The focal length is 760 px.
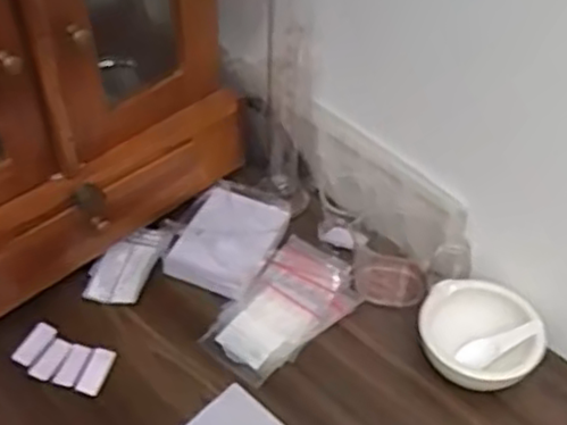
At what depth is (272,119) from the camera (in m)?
0.75

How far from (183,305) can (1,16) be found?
0.980 feet

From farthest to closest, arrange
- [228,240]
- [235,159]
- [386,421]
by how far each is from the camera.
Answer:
1. [235,159]
2. [228,240]
3. [386,421]

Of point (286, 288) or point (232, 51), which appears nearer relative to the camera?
point (286, 288)

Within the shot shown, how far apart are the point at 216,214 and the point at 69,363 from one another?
0.657 feet

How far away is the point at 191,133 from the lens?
0.74 m

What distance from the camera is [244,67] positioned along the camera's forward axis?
2.537 feet

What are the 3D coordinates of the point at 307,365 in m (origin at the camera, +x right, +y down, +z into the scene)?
(0.021, 0.134, 0.670)

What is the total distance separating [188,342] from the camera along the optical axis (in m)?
0.68

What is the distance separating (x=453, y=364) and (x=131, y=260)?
32.0 centimetres

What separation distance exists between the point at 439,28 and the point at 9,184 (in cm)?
42.7

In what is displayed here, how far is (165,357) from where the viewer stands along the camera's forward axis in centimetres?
67.4

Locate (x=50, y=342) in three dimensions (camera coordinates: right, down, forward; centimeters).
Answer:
(-20.9, 11.7, 67.8)

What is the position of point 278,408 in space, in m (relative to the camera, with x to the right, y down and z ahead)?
(-0.004, 0.164, 0.637)

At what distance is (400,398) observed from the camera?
25.45 inches

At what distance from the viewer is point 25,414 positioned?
2.059ft

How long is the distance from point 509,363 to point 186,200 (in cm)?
34.8

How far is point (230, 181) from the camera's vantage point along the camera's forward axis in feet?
2.64

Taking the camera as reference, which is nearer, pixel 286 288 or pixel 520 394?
pixel 520 394

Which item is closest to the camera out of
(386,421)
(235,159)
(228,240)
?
(386,421)

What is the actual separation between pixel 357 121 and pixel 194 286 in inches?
9.01

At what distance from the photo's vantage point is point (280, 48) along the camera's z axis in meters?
0.70
